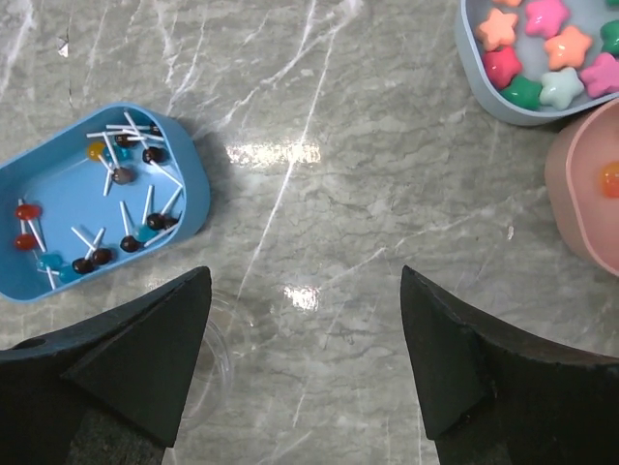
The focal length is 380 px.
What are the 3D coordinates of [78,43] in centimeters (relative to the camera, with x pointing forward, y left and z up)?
(30.0, 18.9, 14.9)

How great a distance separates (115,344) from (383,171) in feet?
0.694

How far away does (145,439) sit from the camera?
0.096m

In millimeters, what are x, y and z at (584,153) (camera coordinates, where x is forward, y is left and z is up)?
(227, -162, 46)

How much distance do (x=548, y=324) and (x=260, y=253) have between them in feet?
0.672

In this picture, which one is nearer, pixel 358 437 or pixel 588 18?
pixel 588 18

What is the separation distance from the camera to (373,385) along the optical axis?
0.280 metres

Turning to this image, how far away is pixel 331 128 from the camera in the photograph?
26.6 centimetres

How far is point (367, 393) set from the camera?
282 mm

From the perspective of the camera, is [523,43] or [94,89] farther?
[94,89]

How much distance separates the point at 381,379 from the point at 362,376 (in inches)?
0.56

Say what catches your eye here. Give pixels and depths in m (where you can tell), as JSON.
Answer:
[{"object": "blue tray", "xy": [63, 179], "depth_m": 0.310}, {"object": "candies", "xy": [131, 244], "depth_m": 0.289}, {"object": "clear round cup", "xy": [221, 339]}, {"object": "pink bowl", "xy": [571, 194], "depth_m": 0.200}]

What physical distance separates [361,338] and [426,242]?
8.4 cm

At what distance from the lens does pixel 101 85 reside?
300mm

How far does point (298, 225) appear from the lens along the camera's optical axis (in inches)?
10.98

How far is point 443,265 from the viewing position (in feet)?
0.855

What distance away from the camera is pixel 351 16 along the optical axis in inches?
10.05

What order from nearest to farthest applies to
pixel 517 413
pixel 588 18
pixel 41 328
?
pixel 517 413 < pixel 588 18 < pixel 41 328
